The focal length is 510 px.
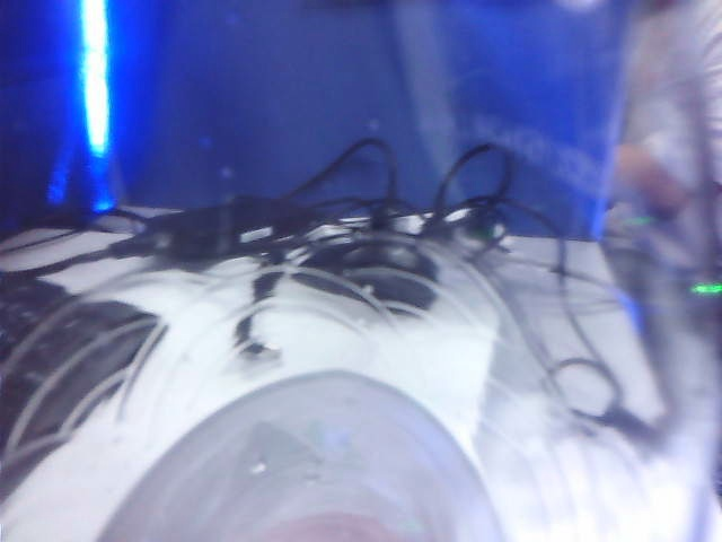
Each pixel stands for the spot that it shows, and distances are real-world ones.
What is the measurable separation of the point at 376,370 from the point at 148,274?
20.3cm

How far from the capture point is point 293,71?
0.522 meters

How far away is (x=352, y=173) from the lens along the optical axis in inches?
20.78

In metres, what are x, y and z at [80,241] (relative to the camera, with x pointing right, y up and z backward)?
(-0.251, 0.027, -0.446)

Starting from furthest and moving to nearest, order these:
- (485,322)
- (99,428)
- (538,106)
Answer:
1. (538,106)
2. (485,322)
3. (99,428)

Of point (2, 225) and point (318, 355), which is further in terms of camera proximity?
point (2, 225)

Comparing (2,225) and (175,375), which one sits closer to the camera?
(175,375)

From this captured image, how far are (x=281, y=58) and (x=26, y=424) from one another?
0.412 metres

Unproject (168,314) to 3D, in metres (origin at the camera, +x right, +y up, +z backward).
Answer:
(-0.133, -0.028, -0.337)

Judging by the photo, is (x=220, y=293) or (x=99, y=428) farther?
(x=220, y=293)

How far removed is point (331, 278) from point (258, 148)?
0.257m

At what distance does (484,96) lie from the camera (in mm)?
462

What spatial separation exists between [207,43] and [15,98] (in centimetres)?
19.6

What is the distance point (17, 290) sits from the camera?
31.0cm

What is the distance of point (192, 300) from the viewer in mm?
351

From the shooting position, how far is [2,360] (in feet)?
0.848

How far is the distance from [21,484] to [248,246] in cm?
22.6

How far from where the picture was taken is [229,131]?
0.564 metres

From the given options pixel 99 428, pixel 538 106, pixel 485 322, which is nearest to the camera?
pixel 99 428

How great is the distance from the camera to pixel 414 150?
0.500 meters

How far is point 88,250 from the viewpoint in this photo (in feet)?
1.394

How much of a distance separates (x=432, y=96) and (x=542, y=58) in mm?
99

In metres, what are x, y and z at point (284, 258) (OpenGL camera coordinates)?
(-0.065, 0.011, -0.387)
